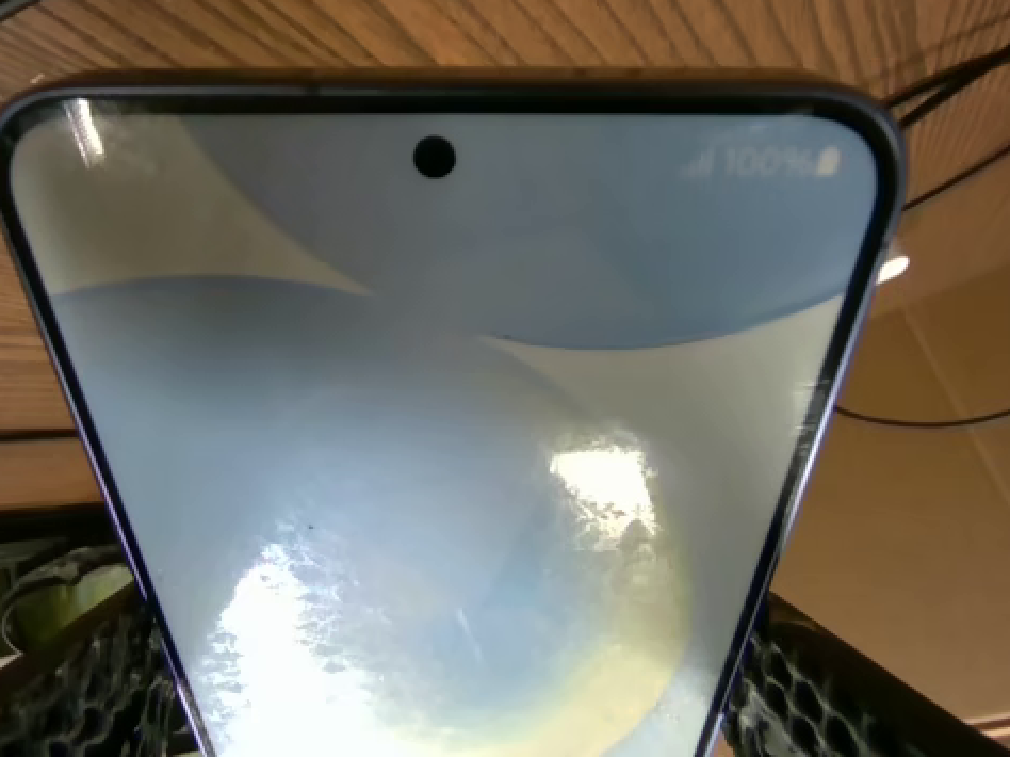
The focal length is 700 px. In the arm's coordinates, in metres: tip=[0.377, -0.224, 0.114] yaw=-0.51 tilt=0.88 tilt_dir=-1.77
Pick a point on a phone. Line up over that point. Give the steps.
Phone: pixel (450, 312)
Spot straight below the gripper: (457, 619)
Offset right in the image ≈ 0.009 m
Offset up in the image ≈ 0.038 m
Image right, in the arm's axes = (cos(yaw), sin(yaw)) = (cos(-0.51), sin(-0.51)) = (0.873, -0.488)
Image up, in the arm's axes = (-sin(yaw), cos(yaw)) = (0.488, 0.873)
Move = offset right * image right + offset up * image up = 0.009 * (0.873, -0.488) + 0.038 * (0.488, 0.873) = (0.026, 0.029) m
Goal = tip + move = (0.377, -0.224) + (0.026, 0.029) = (0.403, -0.195) m
Length of the move = sqrt(0.026^2 + 0.029^2) = 0.039 m
Lined up before moving (within 0.02 m)? 0.039 >= 0.02, so no
